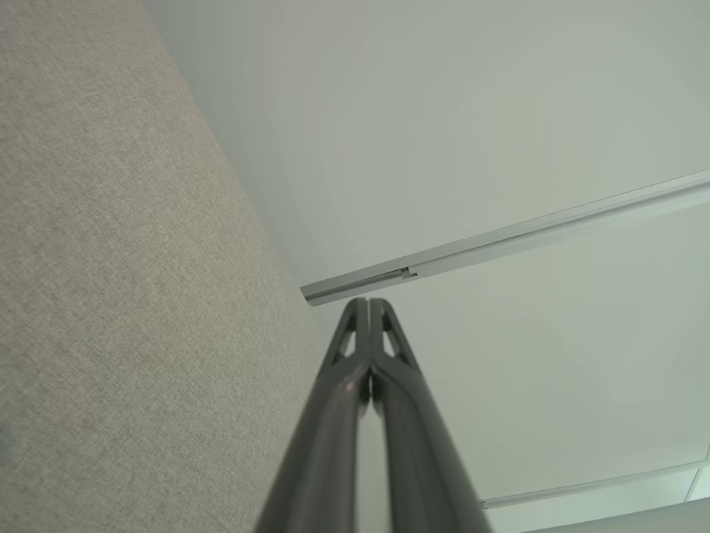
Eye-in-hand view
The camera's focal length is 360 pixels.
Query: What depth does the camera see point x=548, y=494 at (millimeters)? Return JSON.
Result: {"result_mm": 1168}
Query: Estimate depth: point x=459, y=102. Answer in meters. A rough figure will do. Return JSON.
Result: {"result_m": 0.59}
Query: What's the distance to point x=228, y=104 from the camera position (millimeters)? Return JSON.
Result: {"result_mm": 609}
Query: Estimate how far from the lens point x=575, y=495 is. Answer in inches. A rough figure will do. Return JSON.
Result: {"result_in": 45}
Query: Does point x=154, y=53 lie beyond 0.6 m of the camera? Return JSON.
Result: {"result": false}
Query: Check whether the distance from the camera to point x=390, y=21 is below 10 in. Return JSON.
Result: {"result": false}
